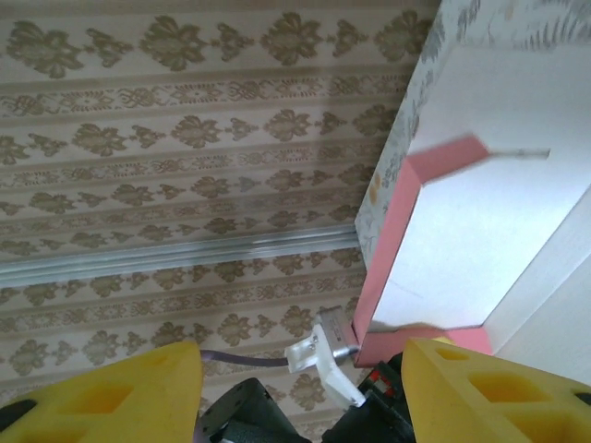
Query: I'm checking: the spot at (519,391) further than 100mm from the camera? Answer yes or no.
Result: no
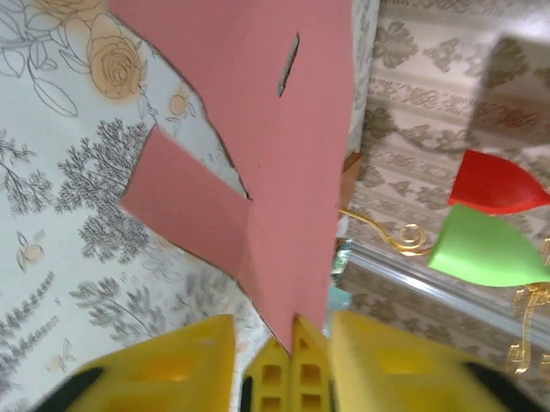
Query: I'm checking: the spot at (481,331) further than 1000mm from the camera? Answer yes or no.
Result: no
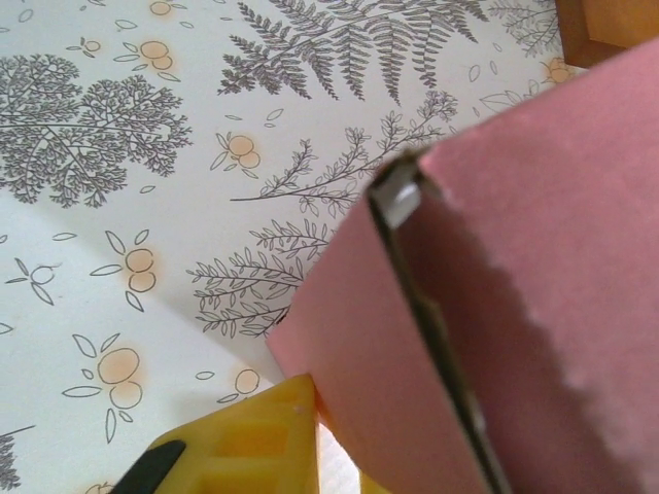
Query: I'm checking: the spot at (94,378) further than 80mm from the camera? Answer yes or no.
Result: yes
